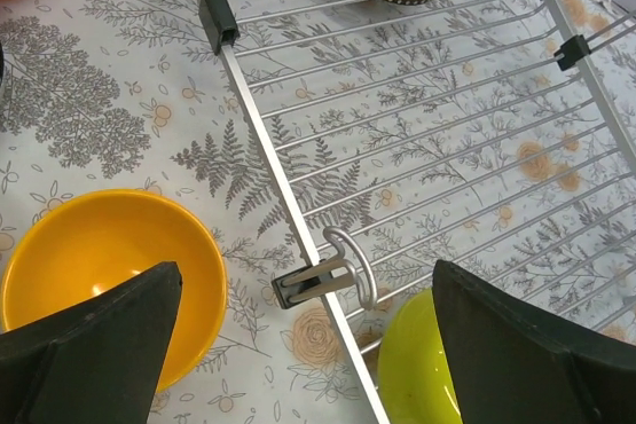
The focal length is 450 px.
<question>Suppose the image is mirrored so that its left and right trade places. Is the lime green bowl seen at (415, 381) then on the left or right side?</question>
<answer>left</answer>
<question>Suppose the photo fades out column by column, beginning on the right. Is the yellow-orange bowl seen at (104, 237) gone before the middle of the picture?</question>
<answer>no</answer>
